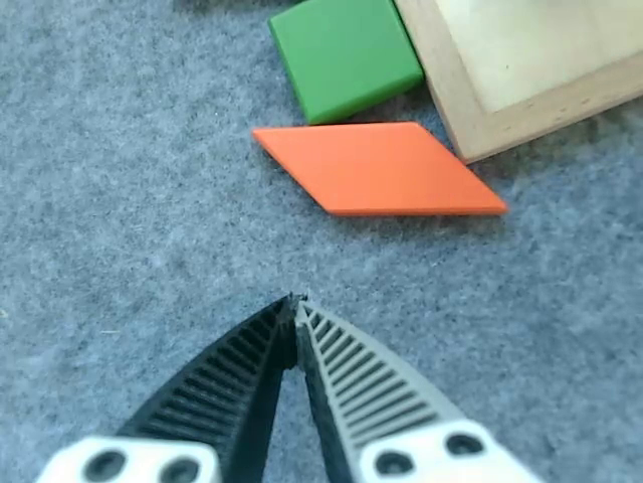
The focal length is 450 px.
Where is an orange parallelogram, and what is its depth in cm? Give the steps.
Position in the image: (385, 168)
Opposite edges: (380, 124), (380, 214)
Size in pixels = 214 - 124 = 90 px
Actual size ≈ 2.5 cm
Depth = focal length · actual size / size in pixels = 450 · 2.5 / 90 = 12.5 cm
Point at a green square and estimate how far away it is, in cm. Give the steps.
Position in the image: (347, 50)
Opposite edges: (289, 73), (403, 26)
Size in pixels = √((403 - 289)² + (73 - 26)²) = 123 px
Actual size ≈ 3.4 cm
Depth = focal length · actual size / size in pixels = 450 · 3.4 / 123 = 12.4 cm
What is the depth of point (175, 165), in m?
0.148
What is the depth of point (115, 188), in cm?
15.1
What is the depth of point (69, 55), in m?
0.159
